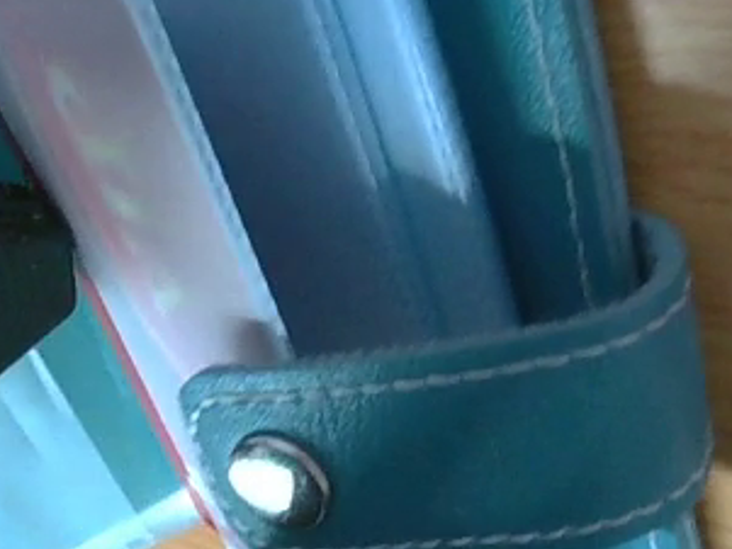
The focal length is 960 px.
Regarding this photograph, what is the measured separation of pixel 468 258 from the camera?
0.080 m

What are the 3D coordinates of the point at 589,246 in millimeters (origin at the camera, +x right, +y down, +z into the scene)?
(18, -2, 80)

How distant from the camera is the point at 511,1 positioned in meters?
0.071

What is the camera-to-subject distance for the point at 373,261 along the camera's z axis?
81mm

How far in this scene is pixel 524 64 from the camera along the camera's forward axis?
0.241ft

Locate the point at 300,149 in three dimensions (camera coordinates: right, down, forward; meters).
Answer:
(-0.005, -0.010, 0.078)

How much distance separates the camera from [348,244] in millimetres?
81

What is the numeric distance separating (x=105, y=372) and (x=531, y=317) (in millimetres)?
75

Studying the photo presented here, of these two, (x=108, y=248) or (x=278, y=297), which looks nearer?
(x=278, y=297)

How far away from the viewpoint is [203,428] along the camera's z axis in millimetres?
83

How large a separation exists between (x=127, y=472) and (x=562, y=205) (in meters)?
0.095

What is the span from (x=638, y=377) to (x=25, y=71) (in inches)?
2.55

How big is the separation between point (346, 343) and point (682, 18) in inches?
1.51

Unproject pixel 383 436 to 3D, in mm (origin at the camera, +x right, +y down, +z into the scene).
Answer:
(1, 13, 76)

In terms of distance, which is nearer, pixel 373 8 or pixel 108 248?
pixel 373 8

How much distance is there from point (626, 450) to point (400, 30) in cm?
3.7

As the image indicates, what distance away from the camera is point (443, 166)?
76 millimetres

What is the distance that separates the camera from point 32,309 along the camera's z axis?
0.383ft

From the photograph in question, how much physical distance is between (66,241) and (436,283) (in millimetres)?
54

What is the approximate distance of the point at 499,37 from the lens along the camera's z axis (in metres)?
0.073
